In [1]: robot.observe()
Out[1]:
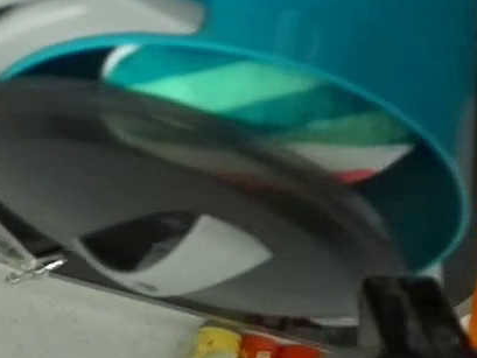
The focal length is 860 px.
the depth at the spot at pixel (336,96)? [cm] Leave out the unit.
16.4
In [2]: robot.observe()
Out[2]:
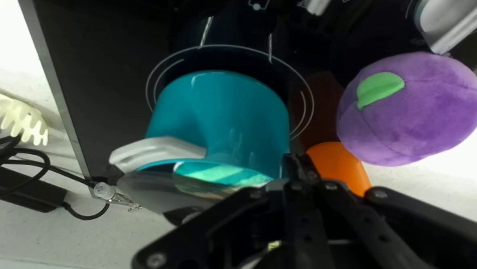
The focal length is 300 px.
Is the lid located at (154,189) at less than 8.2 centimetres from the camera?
Nope.
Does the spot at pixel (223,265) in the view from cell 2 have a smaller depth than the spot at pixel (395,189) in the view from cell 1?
Yep.
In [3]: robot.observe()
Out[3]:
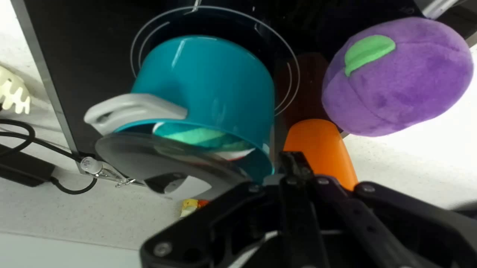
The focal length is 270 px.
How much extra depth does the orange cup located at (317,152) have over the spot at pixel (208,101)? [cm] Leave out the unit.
8.2
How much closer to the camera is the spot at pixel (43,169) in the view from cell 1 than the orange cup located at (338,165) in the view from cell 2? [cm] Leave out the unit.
7.1
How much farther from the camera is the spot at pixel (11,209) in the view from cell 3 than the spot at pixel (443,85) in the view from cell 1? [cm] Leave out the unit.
27.2
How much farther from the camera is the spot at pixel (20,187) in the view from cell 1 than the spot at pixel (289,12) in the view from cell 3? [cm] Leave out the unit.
3.0
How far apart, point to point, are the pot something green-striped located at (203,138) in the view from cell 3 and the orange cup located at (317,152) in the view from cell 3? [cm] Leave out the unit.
12.0
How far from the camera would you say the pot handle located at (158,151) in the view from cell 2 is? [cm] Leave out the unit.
15.9
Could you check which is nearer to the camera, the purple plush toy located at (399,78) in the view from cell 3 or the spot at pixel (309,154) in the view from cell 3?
purple plush toy located at (399,78) in the view from cell 3
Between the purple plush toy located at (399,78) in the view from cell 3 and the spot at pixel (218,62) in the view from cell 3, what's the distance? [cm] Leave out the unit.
10.1
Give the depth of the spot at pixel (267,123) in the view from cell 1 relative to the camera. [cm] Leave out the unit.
16.4
